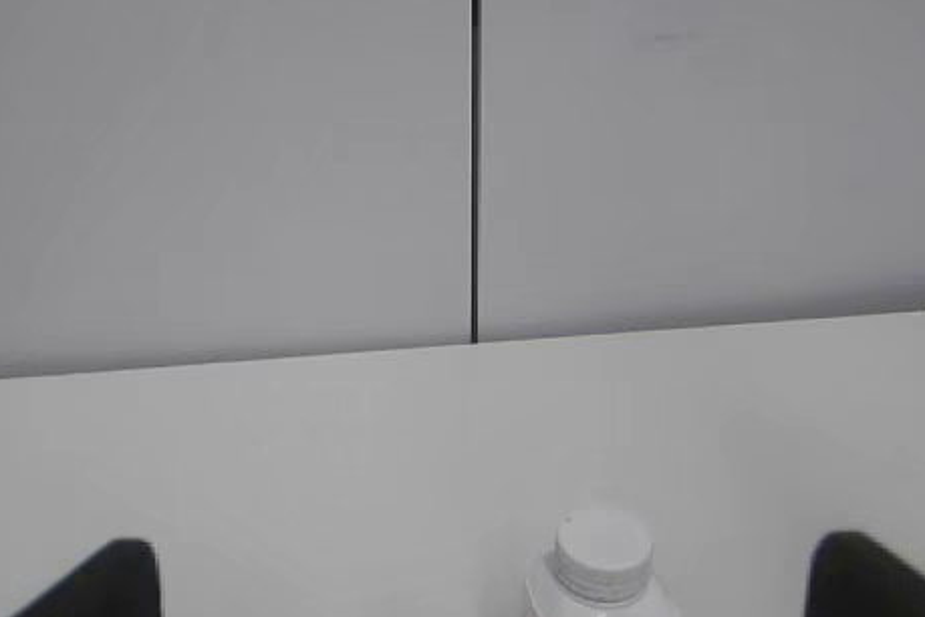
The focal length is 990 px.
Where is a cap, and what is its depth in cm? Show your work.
Pixel: (603, 555)
Endpoints: (553, 554), (651, 554)
Size in the image = 651 - 553 = 98 px
Actual size: about 3.5 cm
Distance from the camera = focal length * actual size / size in the image = 990 * 3.5 / 98 = 35.4 cm
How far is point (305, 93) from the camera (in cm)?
65.3
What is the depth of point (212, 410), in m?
0.677
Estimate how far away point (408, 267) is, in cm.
72.5
